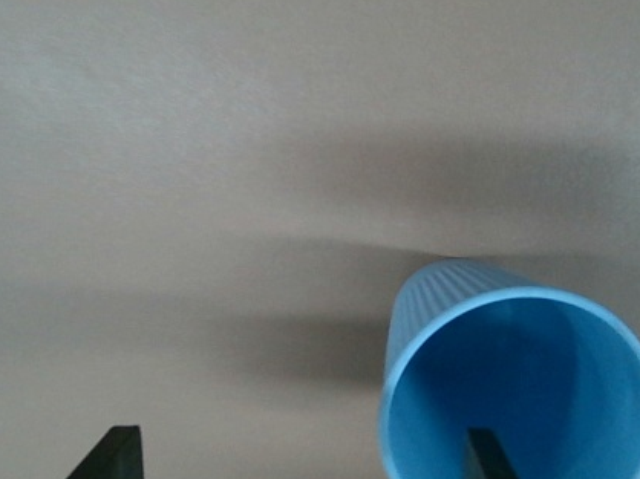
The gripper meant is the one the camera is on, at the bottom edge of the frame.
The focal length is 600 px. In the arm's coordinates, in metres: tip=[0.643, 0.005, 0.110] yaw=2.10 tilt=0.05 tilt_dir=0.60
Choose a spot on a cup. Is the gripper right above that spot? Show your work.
Cup: at (502, 352)
Spot straight below the gripper: (315, 344)
Offset right in the image ≈ 0.085 m
Offset up in the image ≈ -0.003 m
Image right, in the arm's axes = (cos(yaw), sin(yaw)) = (cos(2.10), sin(2.10)) = (-0.505, 0.863)
Image up, in the arm's axes = (-sin(yaw), cos(yaw)) = (-0.863, -0.505)
Move = offset right · image right + offset up · image up = 0.085 · (-0.505, 0.863) + (-0.003) · (-0.863, -0.505) = (-0.040, 0.075) m
New position = tip + move = (0.643, 0.005) + (-0.040, 0.075) = (0.603, 0.080) m
Distance to move = √((-0.040)² + 0.075²) = 0.085 m
Lined up (within 0.02 m)? 0.085 ≥ 0.02, so no
